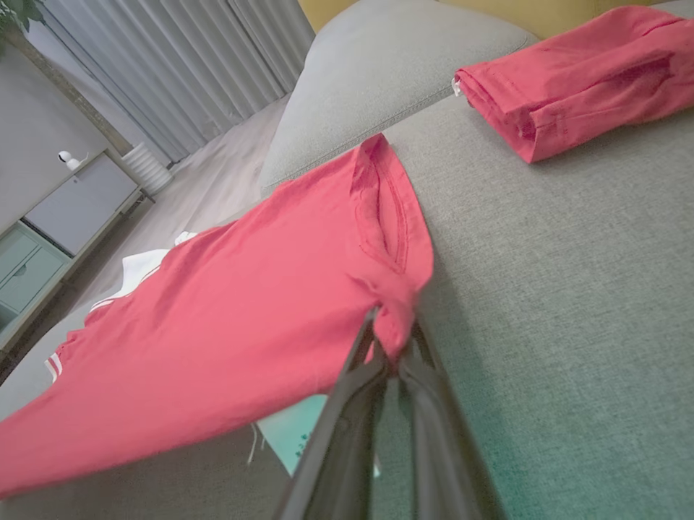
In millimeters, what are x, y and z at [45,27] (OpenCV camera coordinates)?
(-2508, -1939, 3257)

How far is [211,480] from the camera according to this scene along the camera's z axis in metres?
0.195

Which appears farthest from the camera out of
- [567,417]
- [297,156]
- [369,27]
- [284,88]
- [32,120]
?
[284,88]

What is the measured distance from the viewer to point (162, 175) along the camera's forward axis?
3359mm

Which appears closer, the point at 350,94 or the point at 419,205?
the point at 419,205

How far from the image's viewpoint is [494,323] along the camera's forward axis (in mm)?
164

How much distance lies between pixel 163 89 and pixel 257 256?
13.166ft

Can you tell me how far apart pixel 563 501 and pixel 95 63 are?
176.89 inches

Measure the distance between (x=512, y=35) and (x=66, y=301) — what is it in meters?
2.712

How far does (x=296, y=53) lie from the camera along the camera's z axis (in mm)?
3409

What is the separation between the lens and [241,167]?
2.397 metres

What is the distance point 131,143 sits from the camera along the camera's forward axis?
135.48 inches

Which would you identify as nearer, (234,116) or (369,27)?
(369,27)

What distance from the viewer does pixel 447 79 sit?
55.7 cm

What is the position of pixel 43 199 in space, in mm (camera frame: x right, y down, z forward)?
(-1749, -345, 2243)

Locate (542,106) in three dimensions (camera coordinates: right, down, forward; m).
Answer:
(0.117, -0.092, 0.206)

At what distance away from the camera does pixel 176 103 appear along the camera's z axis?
3.703 m

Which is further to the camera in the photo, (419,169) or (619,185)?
(419,169)

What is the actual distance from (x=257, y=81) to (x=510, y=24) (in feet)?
11.167

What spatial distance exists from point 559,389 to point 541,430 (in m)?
0.018

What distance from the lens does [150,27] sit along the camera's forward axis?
10.883 feet

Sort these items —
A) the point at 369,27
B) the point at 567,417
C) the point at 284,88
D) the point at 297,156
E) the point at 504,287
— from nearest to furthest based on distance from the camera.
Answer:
the point at 567,417, the point at 504,287, the point at 297,156, the point at 369,27, the point at 284,88

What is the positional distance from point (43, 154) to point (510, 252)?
3.462m
